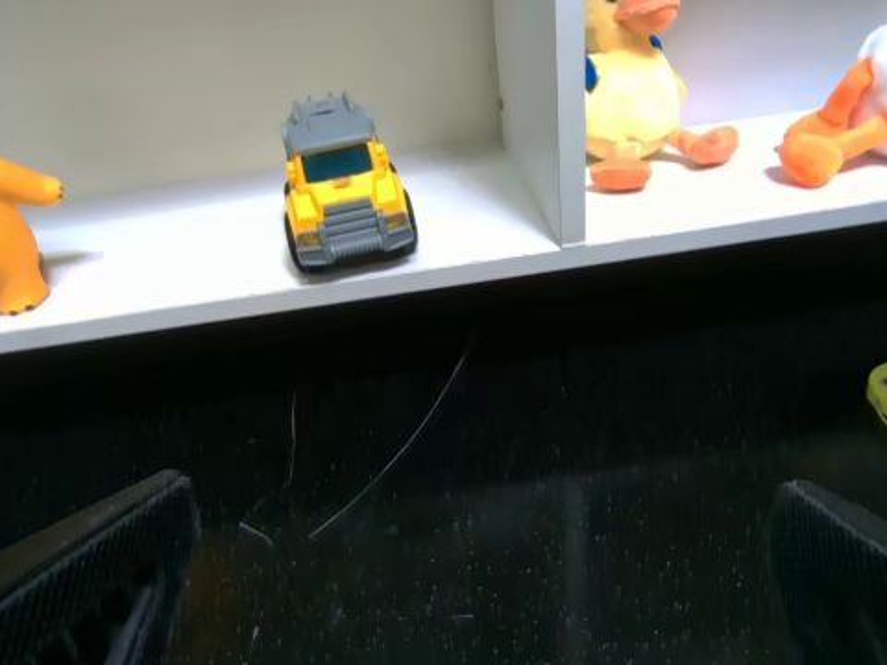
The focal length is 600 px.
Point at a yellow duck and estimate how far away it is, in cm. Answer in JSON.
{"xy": [632, 82], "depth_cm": 33.7}
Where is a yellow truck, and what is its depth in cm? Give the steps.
Location: (350, 205)
Edge pixels: (285, 190), (394, 170)
Size in pixels = √((394 − 285)² + (190 − 170)²) = 111 px
True size ≈ 5.5 cm
Distance from the camera = focal length × true size / size in pixels = 600 × 5.5 / 111 = 29.7 cm
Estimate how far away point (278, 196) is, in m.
0.40
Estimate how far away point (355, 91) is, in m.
0.43
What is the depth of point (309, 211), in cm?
28.6
